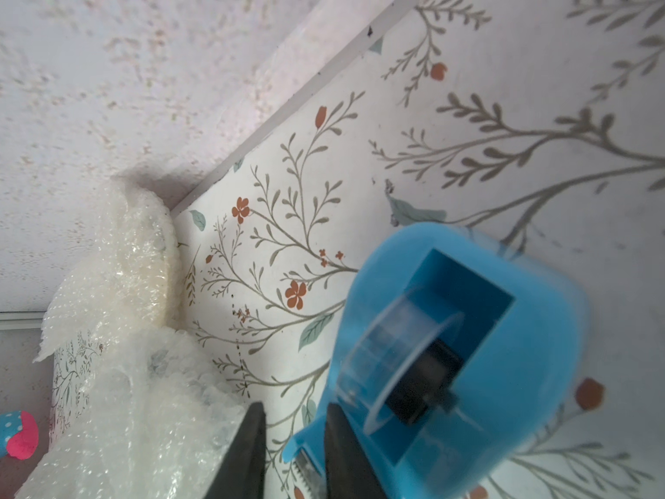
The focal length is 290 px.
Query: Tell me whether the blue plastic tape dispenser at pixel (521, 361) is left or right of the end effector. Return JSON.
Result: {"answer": "right"}
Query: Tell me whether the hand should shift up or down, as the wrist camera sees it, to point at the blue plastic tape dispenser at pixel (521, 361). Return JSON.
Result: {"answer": "up"}
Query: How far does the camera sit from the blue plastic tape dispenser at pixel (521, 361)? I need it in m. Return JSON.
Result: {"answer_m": 0.063}
